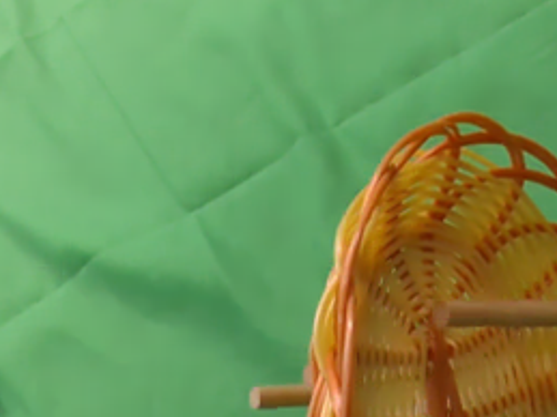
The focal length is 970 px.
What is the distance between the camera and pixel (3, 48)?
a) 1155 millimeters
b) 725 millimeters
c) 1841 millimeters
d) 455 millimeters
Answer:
b)
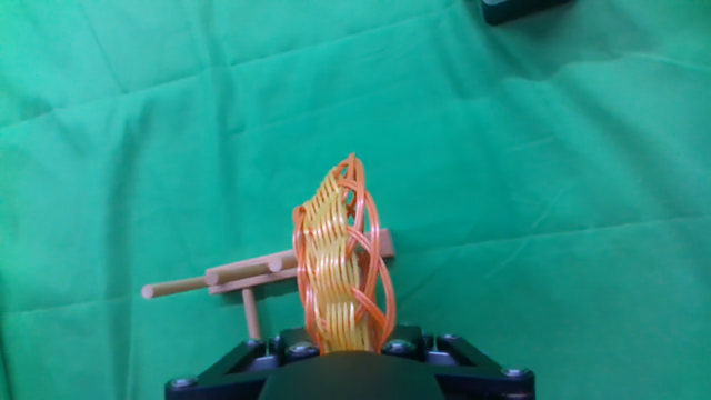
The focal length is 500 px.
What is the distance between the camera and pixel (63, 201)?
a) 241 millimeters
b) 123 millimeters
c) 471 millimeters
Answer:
c)
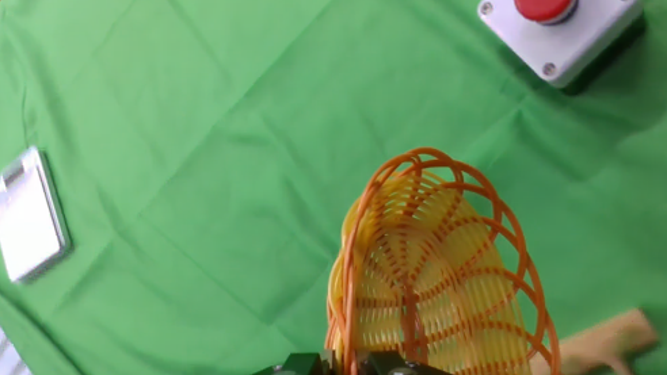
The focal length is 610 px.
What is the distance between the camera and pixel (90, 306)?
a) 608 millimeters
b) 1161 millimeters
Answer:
a)
